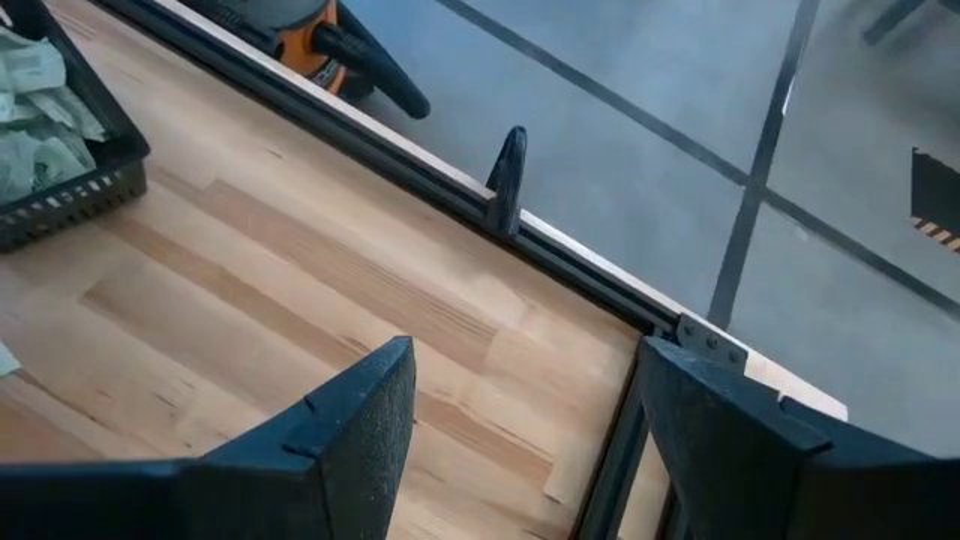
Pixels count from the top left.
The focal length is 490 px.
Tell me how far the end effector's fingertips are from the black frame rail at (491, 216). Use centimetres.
26.1 cm.
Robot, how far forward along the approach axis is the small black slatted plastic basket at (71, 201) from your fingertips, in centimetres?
17.4 cm.
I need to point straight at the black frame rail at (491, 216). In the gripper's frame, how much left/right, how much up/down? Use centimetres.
0.9 cm to the left / 3.5 cm down.
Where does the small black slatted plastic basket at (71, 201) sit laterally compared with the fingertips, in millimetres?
248 mm to the left.
